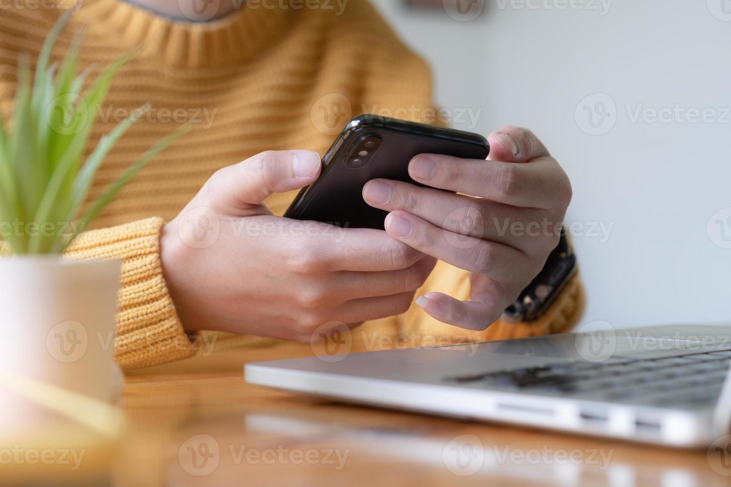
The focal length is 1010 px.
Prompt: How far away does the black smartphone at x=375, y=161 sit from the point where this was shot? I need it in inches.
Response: 17.2 inches.

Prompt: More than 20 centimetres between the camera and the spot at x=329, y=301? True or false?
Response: True.

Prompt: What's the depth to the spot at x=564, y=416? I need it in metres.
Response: 0.324 metres.

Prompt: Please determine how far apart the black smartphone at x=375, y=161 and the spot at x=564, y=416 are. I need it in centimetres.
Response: 15.7 centimetres.

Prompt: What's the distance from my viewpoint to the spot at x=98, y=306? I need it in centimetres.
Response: 33.0 centimetres.

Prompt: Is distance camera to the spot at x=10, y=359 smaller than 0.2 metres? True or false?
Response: False.

